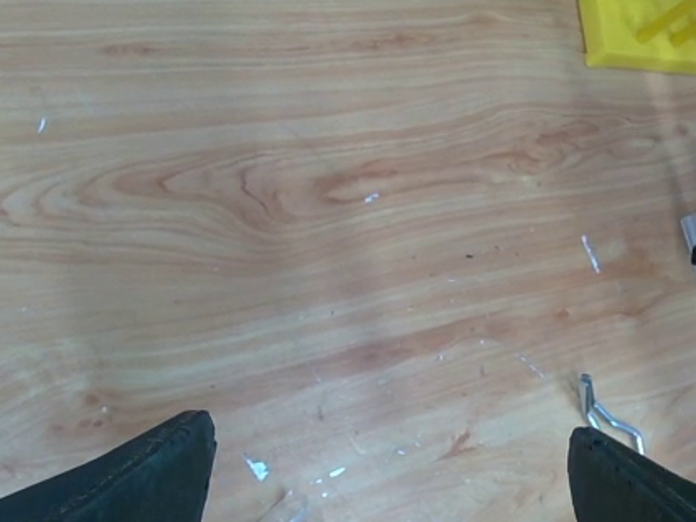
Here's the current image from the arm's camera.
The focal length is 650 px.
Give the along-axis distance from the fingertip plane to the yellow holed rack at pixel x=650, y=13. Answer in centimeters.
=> It's 39.0 cm.
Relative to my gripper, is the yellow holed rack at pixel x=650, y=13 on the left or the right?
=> right
